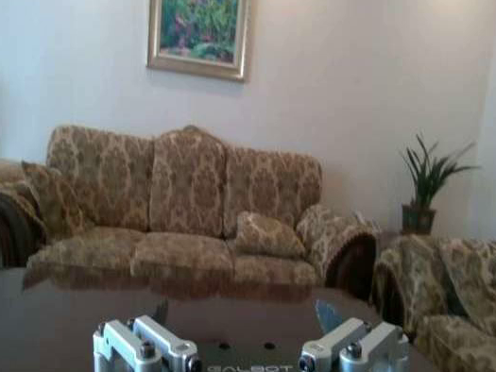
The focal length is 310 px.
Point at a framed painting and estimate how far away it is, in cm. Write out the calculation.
Location: (198, 12)
Endpoints: (150, 23), (248, 28)
Apparent size = sqrt((248 - 150)^2 + (28 - 23)^2) = 98 px
Real size: about 78.5 cm
Distance = focal length * real size / apparent size = 310 * 78.5 / 98 = 248.3 cm
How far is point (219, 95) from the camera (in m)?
2.563
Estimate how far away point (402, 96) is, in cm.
268.9
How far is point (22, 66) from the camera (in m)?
2.386
